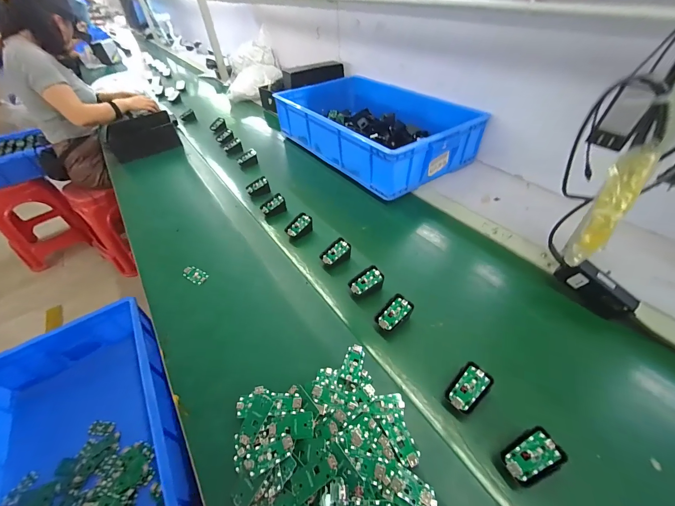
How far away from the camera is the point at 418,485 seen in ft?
1.20

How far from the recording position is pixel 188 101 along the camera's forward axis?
1.58m

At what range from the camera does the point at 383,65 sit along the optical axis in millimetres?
1130

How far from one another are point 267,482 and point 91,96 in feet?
5.58

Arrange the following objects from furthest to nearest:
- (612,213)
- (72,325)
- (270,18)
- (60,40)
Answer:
1. (270,18)
2. (60,40)
3. (72,325)
4. (612,213)

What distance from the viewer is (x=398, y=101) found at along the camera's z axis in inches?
41.95

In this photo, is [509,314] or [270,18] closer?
[509,314]

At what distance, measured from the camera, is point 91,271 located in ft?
5.75

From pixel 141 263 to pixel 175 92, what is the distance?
1.33 metres

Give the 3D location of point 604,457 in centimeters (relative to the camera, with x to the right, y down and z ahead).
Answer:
(48.5, 37.2, 53.0)

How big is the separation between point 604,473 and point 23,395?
4.448ft

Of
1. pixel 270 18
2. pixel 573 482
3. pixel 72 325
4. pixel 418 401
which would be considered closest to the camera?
pixel 418 401

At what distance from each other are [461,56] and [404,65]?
22.7 centimetres

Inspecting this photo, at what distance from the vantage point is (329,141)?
0.91m

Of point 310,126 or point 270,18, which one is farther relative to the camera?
point 270,18

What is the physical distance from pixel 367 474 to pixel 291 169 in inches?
41.32

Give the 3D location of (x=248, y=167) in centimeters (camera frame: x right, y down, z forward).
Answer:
(-30.7, -29.4, 100.9)

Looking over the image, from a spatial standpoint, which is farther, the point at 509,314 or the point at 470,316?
the point at 470,316

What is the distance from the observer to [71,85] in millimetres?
1216

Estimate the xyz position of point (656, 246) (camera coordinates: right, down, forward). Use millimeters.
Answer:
(647, -12, 593)

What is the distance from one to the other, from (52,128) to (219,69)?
90.3 centimetres

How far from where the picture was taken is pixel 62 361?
2.675ft

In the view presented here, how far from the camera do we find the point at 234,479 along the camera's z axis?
0.39 m
